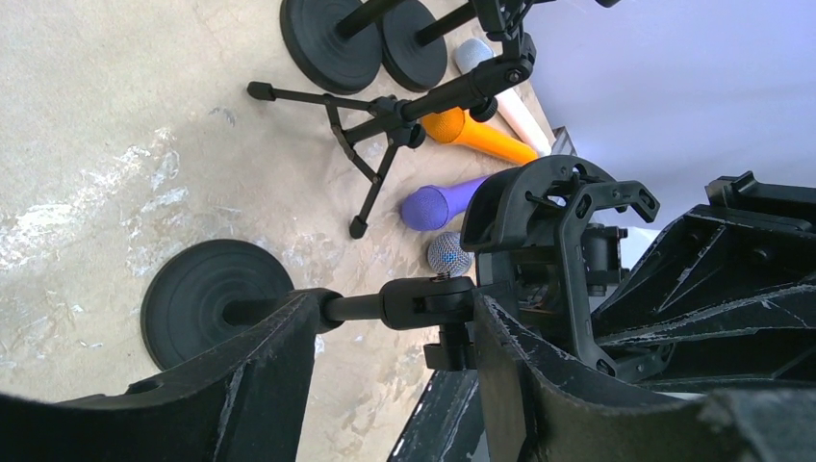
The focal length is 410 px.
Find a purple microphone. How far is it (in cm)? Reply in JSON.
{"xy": [434, 204], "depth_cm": 42.6}
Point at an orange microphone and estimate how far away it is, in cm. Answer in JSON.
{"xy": [451, 127], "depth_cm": 46.6}
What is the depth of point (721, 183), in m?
0.176
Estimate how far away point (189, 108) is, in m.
0.308
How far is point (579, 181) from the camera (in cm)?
17.3
